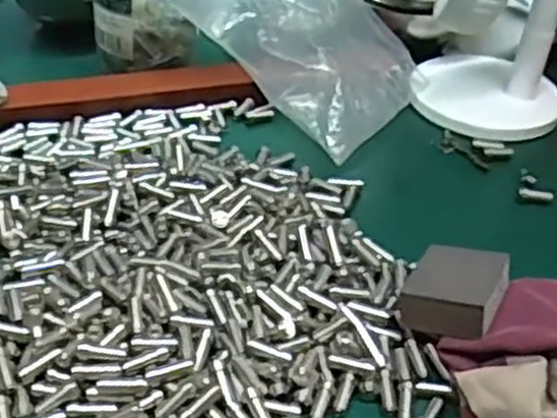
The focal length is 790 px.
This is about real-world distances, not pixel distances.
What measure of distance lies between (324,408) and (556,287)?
0.181m

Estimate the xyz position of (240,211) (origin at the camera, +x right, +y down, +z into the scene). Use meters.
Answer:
(-0.027, 0.001, 0.559)

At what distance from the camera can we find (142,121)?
2.142 feet

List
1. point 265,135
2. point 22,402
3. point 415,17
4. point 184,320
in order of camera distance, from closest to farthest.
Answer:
point 22,402 < point 184,320 < point 265,135 < point 415,17

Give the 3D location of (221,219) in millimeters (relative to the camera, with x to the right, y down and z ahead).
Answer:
(-40, 7, 544)

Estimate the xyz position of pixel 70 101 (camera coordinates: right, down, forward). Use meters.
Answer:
(-0.173, -0.090, 0.648)

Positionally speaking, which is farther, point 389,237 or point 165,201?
point 389,237

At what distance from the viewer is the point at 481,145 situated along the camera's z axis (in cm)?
66.8

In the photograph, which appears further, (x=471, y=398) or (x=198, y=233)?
(x=198, y=233)

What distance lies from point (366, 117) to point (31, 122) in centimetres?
27.8

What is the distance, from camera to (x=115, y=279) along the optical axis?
1.597 ft

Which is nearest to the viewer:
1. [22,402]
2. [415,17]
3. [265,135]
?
[22,402]

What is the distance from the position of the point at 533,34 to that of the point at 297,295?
0.349 meters

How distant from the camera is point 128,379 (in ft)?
1.411

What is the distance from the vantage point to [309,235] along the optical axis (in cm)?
53.3

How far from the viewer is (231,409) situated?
42.9 cm

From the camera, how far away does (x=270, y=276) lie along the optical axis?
506 mm

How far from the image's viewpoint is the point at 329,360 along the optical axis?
18.19 inches

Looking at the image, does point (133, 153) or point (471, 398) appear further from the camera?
point (133, 153)

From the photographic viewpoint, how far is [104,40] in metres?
0.708

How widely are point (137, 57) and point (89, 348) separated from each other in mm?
349

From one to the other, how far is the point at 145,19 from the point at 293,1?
0.425 feet

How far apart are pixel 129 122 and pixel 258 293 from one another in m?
0.232
